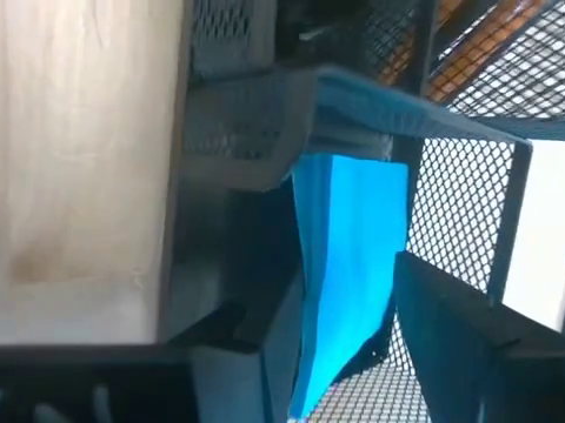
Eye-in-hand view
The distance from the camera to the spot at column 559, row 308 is 13.6 in.
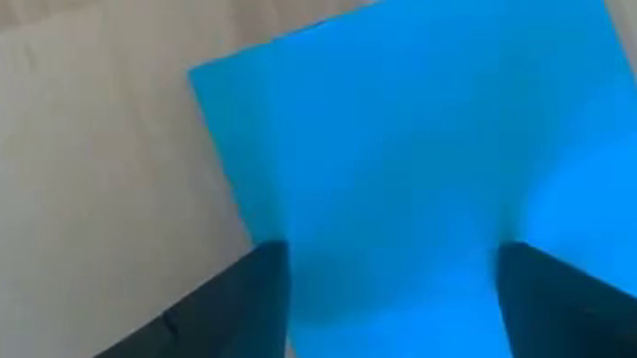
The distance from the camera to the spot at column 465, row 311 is 4.2 in.
